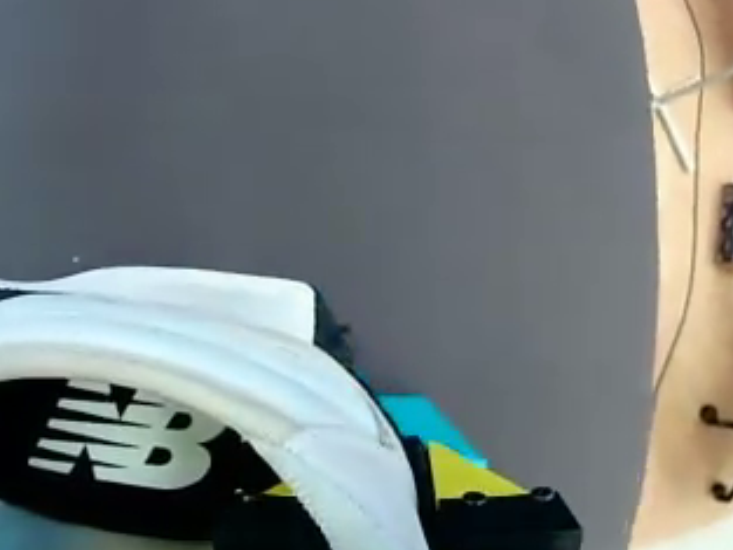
1. Depth reading at the surface at (305, 174)? Measure in cm.
38 centimetres
2. what is distance of the surface at (366, 530) to the camera
Measure in cm.
7 centimetres
3. What's the camera depth reading for the surface at (71, 90)? Measure in cm.
35 centimetres
